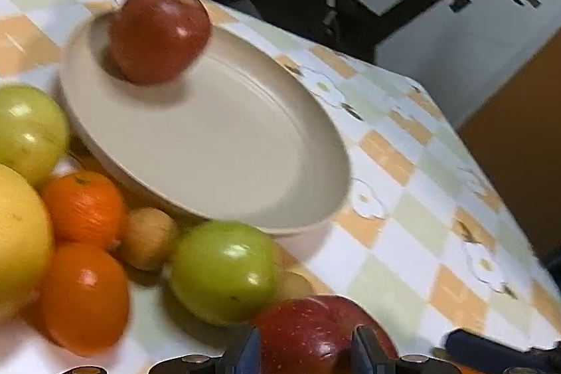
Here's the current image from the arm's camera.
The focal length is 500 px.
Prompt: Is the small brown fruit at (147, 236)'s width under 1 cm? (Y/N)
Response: N.

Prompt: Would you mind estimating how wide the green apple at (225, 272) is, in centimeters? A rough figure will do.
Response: 5

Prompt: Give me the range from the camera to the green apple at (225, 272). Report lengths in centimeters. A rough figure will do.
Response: 19

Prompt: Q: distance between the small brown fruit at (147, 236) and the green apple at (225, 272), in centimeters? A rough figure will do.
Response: 4

